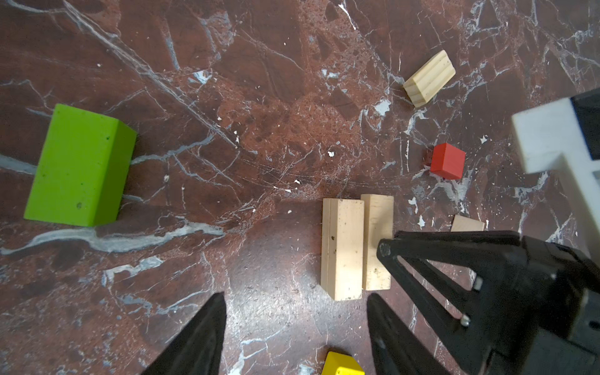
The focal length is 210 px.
If x were measured leftward from the right edge, which of the lime-green bar and the image centre would have the higher x, the centre or the object?
=> The object
Would it be a mistake to describe the red cube located at column 448, row 157 as being to the right of the lime-green bar in this photo?
=> No
With one ping from a sonar on the camera, would it pick up the echo off the red cube located at column 448, row 157 before the one off the lime-green bar?
=> No
To focus on the lime-green bar instead of the red cube located at column 448, row 157, should a photographer set the lens farther or nearer?
=> Nearer
